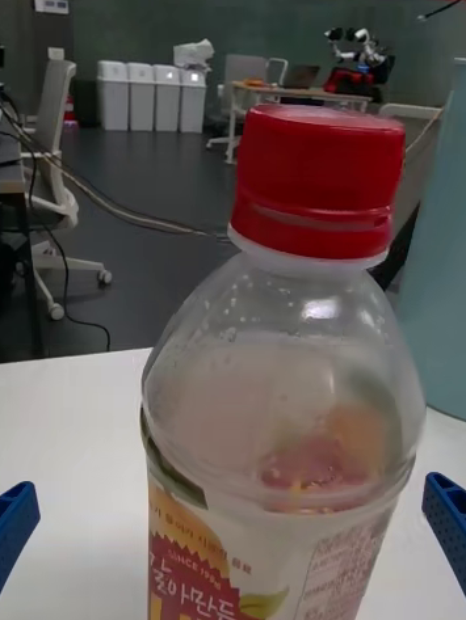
<question>Relative to pixel column 193, row 417, how far back does pixel column 89, row 278 sit (meters)?</question>
<answer>~2.36 m.</answer>
<question>If you measured straight from pixel column 193, row 417 to pixel column 431, row 320 with a ruler, what would you get (meters)?</question>
<answer>~0.30 m.</answer>
<question>Is it pixel column 231, row 509 or pixel column 431, row 320 that's closer to the camera?</question>
<answer>Pixel column 231, row 509.</answer>
<question>whats closer to the camera pixel column 181, row 36 or pixel column 126, row 171</question>
<answer>Pixel column 126, row 171.</answer>
